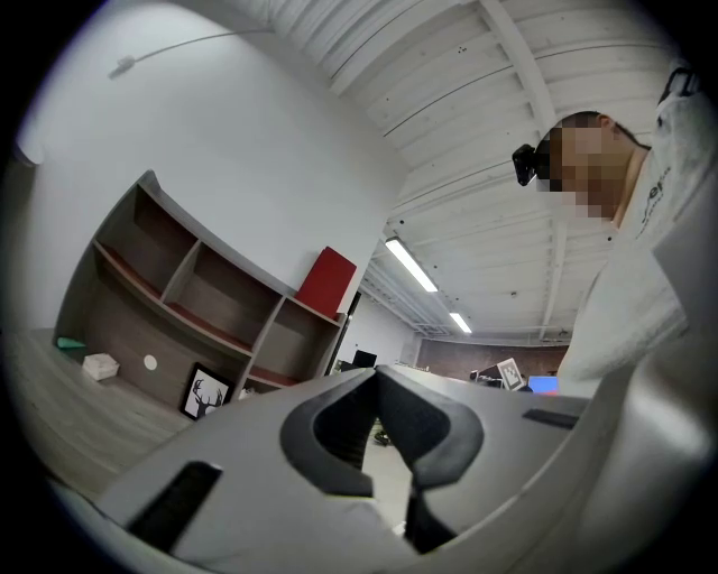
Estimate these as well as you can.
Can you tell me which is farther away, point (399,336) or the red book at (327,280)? Point (399,336), by depth.
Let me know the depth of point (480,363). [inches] 163.1in.
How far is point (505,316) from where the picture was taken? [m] It's roughly 3.122m from the lens.
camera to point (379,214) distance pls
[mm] Maybe 1083mm.
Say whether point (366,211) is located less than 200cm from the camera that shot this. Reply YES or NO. YES
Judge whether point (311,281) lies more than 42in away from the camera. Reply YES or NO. NO
